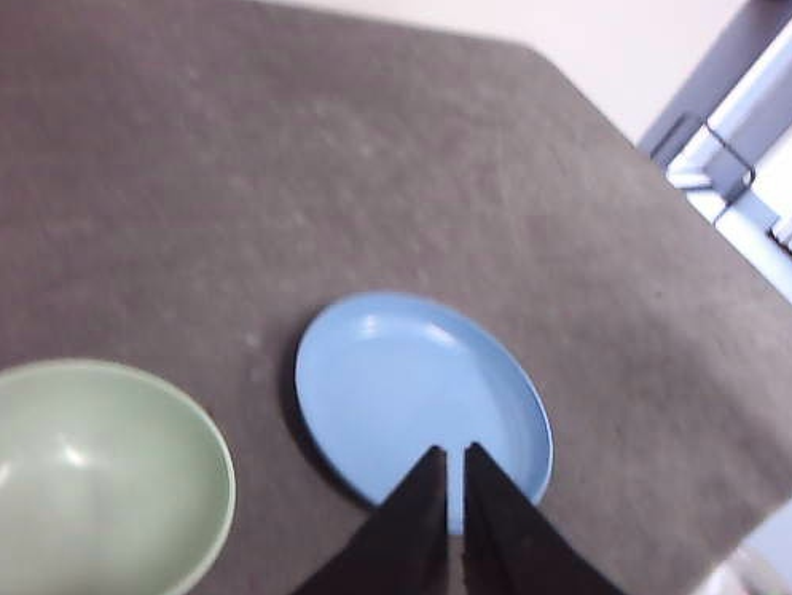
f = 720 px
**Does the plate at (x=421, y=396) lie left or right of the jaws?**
left

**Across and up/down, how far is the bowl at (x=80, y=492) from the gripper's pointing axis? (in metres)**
0.197 m to the left and 0.159 m down

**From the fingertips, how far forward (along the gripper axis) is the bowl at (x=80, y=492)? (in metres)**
about 0.214 m

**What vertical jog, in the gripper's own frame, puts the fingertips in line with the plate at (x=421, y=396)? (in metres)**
0.189 m down

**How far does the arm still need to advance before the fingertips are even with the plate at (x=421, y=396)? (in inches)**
about 14.6 in

